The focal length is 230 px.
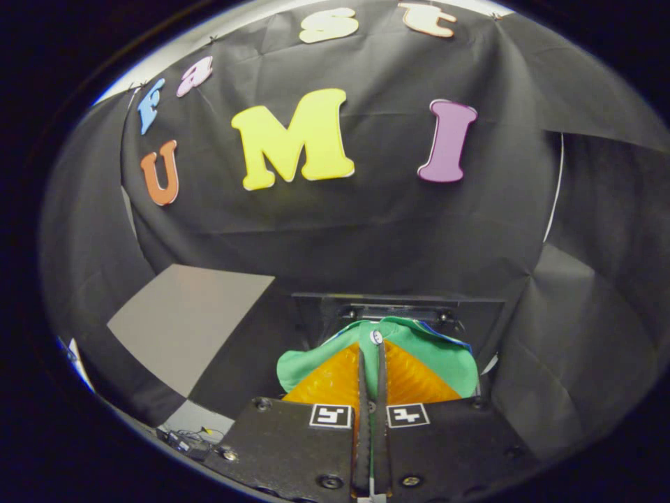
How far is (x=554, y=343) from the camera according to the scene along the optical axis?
388mm

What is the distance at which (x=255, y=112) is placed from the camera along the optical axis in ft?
1.79

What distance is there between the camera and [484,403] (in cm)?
5.3

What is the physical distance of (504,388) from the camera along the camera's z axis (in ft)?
1.83

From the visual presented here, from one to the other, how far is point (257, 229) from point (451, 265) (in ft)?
2.38

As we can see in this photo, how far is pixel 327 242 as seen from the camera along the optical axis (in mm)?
792

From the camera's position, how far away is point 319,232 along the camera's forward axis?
772 mm

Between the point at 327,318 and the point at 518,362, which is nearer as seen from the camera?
the point at 327,318

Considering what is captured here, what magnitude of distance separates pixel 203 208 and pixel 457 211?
3.073 ft

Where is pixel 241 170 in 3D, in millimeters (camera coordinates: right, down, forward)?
(-319, -304, 676)

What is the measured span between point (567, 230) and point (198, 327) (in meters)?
0.91

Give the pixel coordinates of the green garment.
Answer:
(438,359)

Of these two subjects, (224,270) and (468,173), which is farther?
(224,270)

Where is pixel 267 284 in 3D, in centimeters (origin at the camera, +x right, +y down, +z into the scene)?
(-12.8, 6.9, 41.4)

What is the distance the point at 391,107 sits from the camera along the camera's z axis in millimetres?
488

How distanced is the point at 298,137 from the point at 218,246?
617mm

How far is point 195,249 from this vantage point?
3.098 ft

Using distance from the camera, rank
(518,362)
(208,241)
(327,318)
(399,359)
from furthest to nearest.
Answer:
(208,241), (518,362), (327,318), (399,359)
